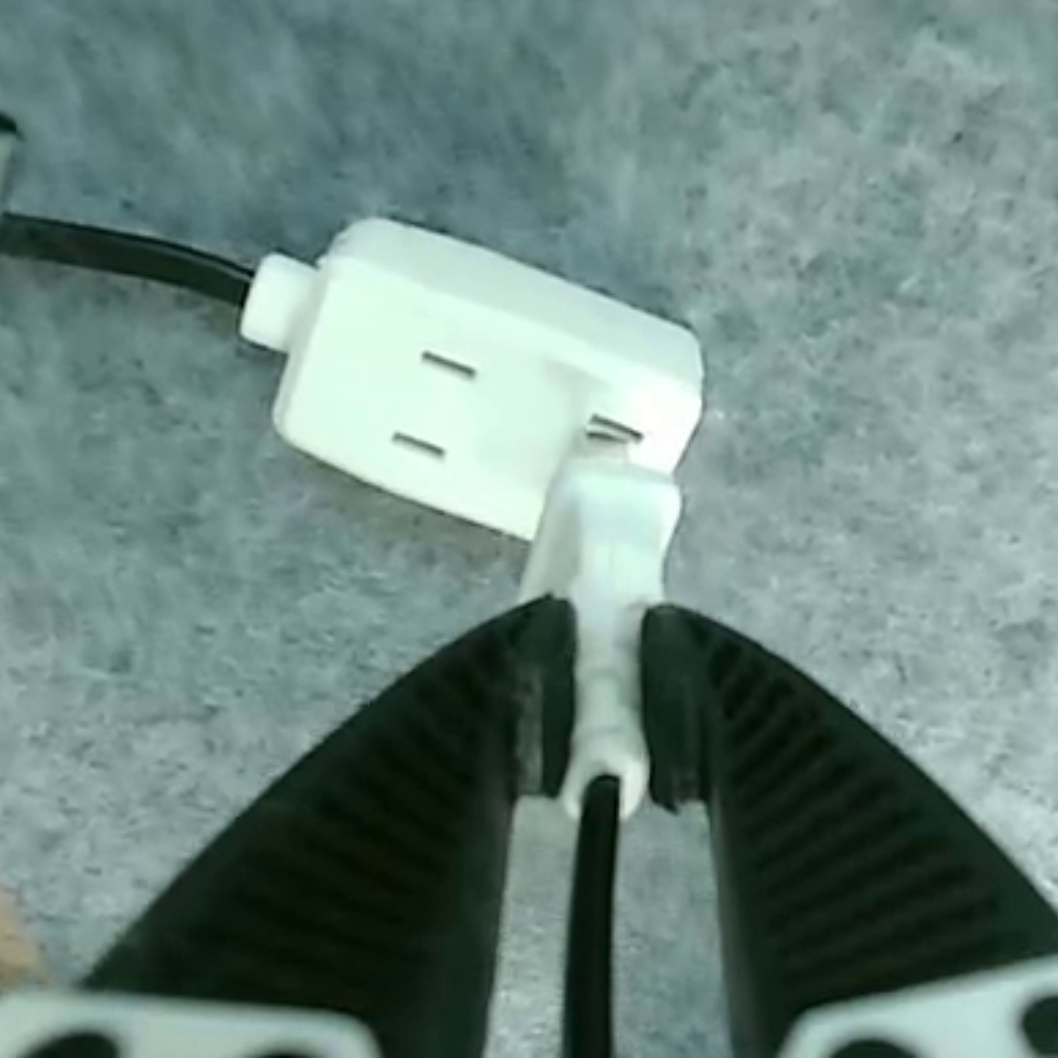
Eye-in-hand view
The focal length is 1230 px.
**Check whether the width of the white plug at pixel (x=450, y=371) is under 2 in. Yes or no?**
yes

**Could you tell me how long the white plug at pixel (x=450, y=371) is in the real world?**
roughly 2.2 in

